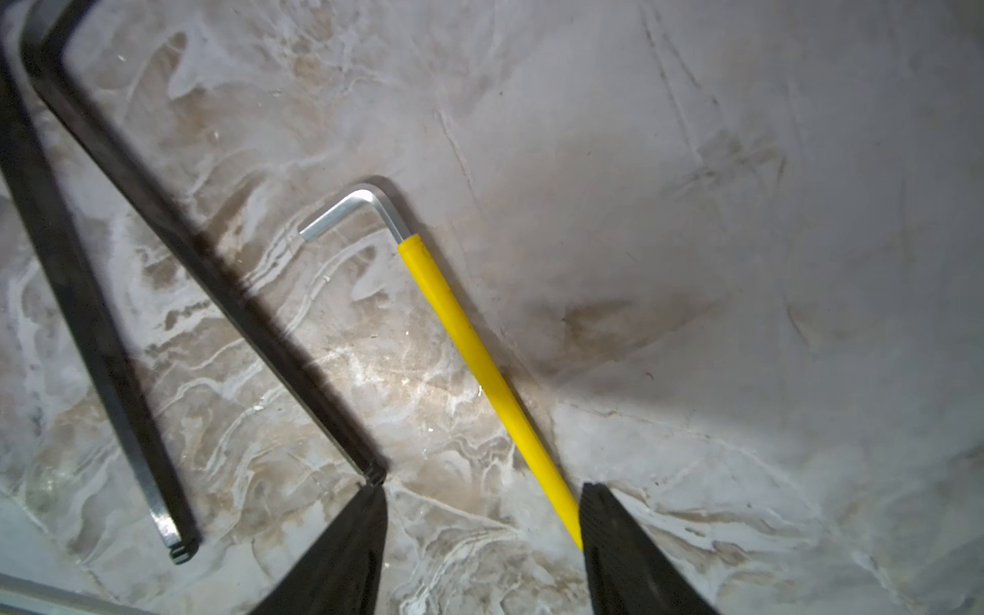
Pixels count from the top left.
Q1. In the wrist camera's image, what's the vertical gap between the yellow hex key @ [479, 362] and the gripper's pointing direction? Use a full sentence.
A1. To line the gripper up with the yellow hex key @ [479, 362] in its own frame, it must move 10 millimetres up.

Q2. How far ahead of the fingertips, along the gripper's axis, is the yellow hex key @ [479, 362]? Use a full sentence.
A2. Only counting the approach direction, the yellow hex key @ [479, 362] is forward of the fingertip plane by 48 millimetres.

